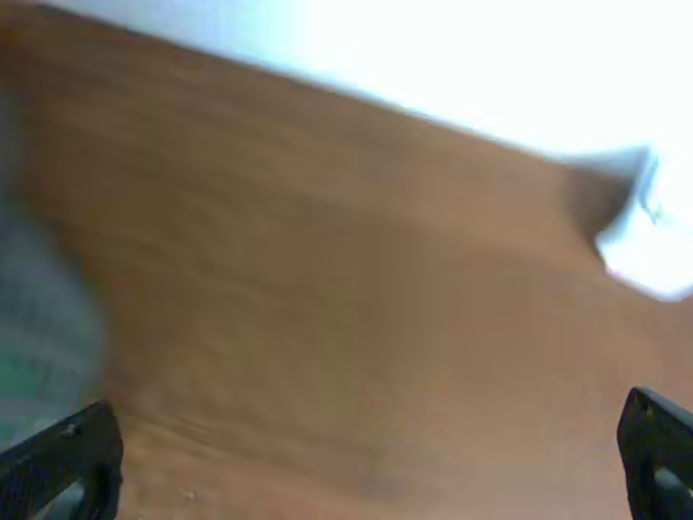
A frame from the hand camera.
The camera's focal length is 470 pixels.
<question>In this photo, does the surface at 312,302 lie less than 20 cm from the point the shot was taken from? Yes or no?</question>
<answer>no</answer>
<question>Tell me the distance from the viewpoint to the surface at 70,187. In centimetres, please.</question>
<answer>49.4</answer>
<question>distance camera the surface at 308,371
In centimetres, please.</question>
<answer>45.0</answer>
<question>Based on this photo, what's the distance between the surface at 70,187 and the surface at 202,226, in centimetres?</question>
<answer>14.4</answer>
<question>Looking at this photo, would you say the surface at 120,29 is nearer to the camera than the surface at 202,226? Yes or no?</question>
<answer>no</answer>
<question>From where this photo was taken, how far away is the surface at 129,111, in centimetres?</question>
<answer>53.5</answer>
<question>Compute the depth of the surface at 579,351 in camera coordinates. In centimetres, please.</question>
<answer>48.7</answer>
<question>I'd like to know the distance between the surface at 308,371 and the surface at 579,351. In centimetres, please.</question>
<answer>28.6</answer>
